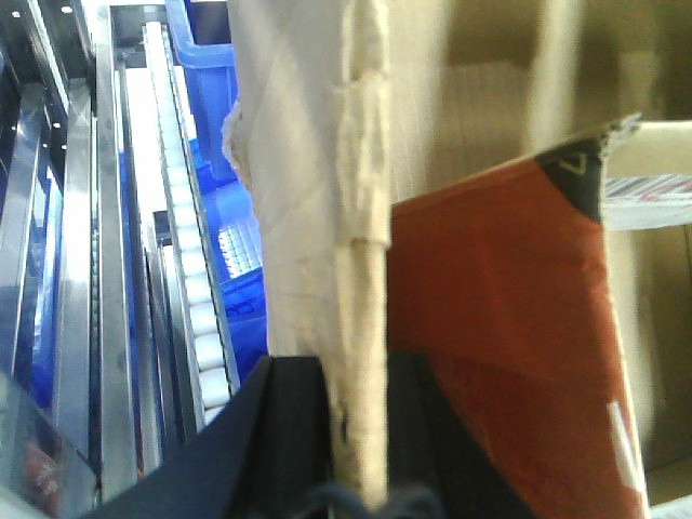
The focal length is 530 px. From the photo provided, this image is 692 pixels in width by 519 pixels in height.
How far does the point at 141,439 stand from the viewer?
1.317 feet

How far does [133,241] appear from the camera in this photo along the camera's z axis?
521mm

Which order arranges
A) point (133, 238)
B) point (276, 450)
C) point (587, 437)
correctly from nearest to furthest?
point (276, 450) < point (587, 437) < point (133, 238)

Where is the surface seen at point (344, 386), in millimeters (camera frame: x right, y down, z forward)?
(2, 24, 85)

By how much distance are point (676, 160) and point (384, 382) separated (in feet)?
0.315

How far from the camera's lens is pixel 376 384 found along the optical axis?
8.3 centimetres

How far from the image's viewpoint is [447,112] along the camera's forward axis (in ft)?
0.969

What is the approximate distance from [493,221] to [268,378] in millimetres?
67

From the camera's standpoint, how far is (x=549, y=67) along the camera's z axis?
0.310 metres

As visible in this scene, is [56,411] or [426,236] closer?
[426,236]

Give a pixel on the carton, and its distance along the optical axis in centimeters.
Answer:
(304, 162), 11.3 centimeters

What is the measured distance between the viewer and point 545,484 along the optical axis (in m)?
0.148

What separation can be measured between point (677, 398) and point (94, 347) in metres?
0.430

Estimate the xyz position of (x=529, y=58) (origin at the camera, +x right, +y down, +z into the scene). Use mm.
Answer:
(112, -101, 307)

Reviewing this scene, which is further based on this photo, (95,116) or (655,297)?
(95,116)

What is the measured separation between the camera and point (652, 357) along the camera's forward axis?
1.005 feet

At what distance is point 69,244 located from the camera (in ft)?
1.735

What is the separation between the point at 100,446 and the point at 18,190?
26.2 centimetres
